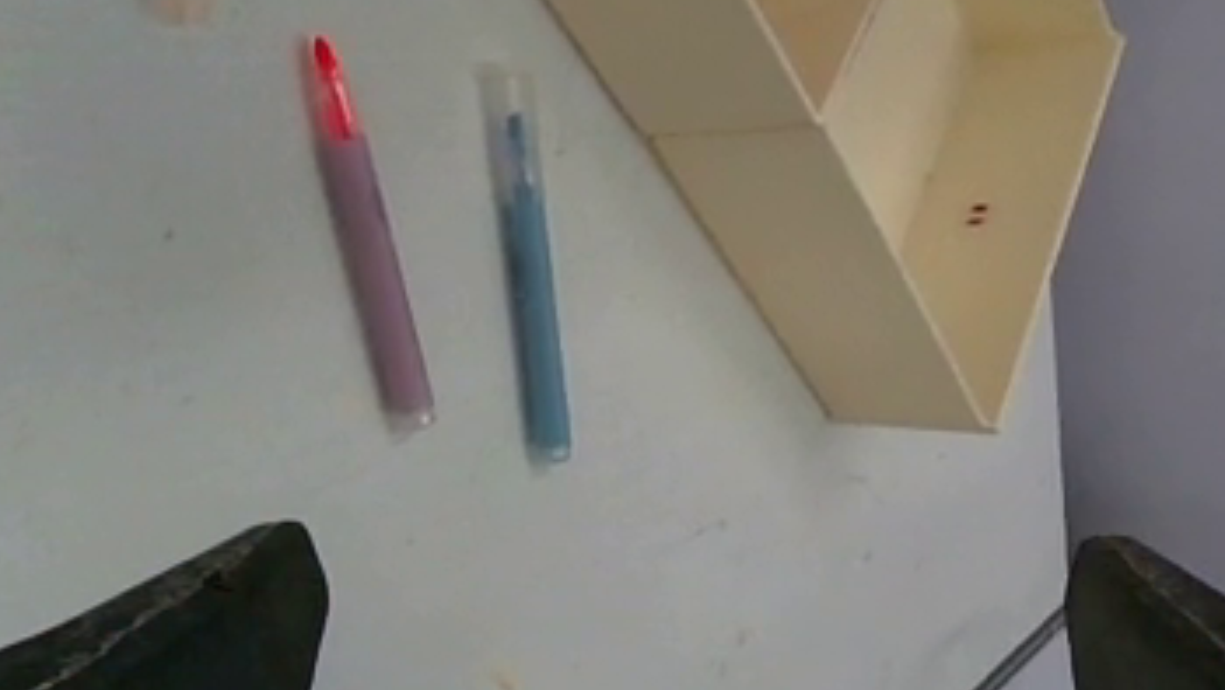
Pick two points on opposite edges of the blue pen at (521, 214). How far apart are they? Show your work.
True span ≈ 12.0 cm
Edge pixels: (503, 69), (554, 461)
Apparent span = √((554 − 503)² + (461 − 69)²) = 395 px
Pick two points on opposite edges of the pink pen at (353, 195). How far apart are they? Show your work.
True span ≈ 10.5 cm
Edge pixels: (313, 41), (415, 427)
Apparent span = √((415 − 313)² + (427 − 41)²) = 399 px
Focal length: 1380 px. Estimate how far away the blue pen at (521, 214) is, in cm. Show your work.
Depth = focal length × true span ÷ apparent span = 1380 × 12.0 ÷ 395 = 41.9 cm
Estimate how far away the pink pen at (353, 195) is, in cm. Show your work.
Depth = focal length × true span ÷ apparent span = 1380 × 10.5 ÷ 399 = 36.3 cm
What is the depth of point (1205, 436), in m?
0.811
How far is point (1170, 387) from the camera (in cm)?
81.3
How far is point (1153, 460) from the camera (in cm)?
83.2
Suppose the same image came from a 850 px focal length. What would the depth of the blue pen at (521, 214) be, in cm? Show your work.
Depth = focal length × true span ÷ apparent span = 850 × 12.0 ÷ 395 = 25.8 cm
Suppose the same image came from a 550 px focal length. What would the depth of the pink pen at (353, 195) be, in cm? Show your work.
Depth = focal length × true span ÷ apparent span = 550 × 10.5 ÷ 399 = 14.5 cm
